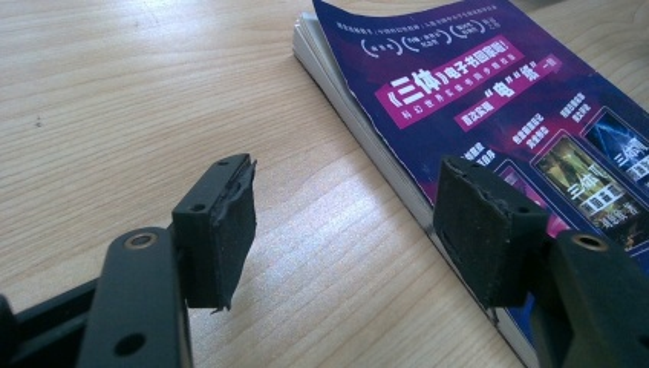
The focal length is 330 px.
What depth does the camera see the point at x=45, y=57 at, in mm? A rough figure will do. 167 mm.
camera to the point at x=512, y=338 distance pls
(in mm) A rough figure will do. 125 mm.
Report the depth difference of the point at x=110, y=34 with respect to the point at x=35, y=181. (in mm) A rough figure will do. 49 mm.
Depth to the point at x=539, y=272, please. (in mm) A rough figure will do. 72 mm.
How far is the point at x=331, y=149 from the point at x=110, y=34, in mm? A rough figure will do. 139 mm.
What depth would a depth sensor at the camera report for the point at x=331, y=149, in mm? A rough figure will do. 164 mm.
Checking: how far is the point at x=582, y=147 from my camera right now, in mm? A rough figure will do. 180 mm.
